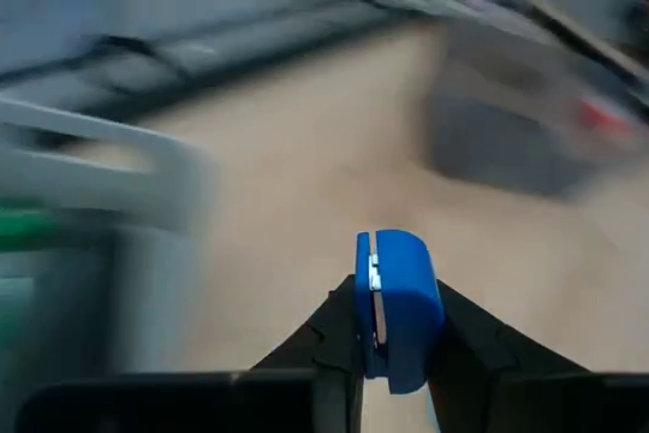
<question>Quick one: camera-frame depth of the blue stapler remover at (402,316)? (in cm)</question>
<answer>about 7.9 centimetres</answer>
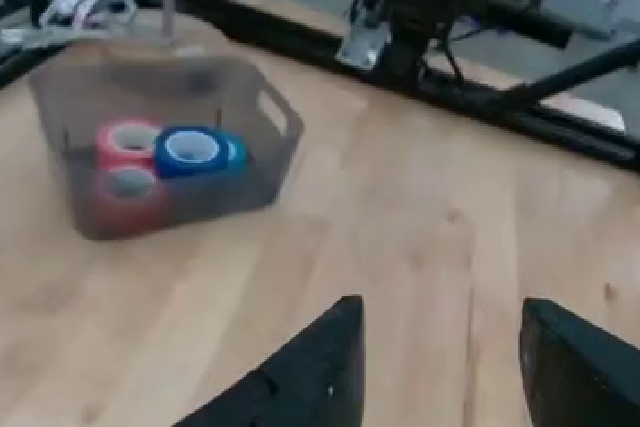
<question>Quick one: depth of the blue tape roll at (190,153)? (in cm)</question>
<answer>about 48.8 centimetres</answer>
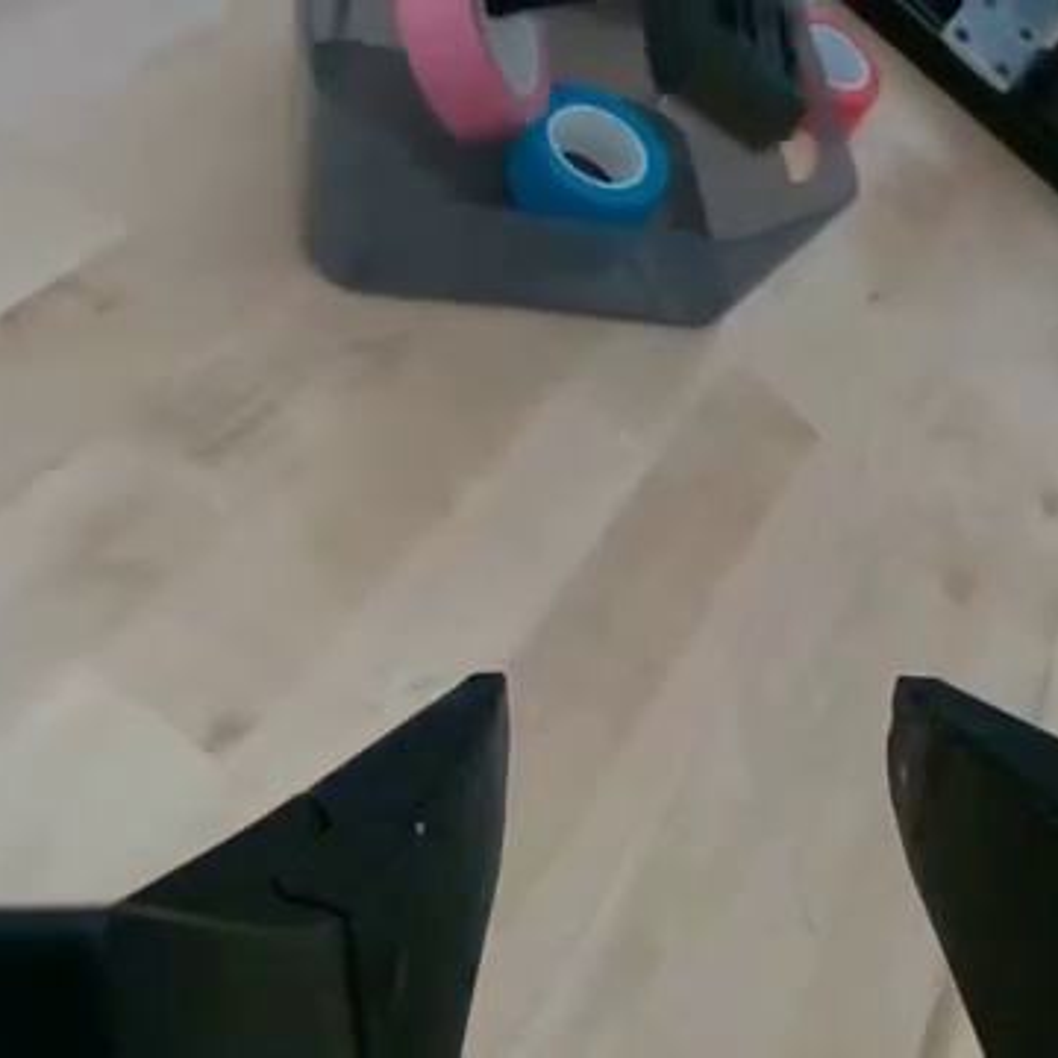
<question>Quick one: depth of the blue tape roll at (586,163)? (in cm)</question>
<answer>about 35.7 centimetres</answer>
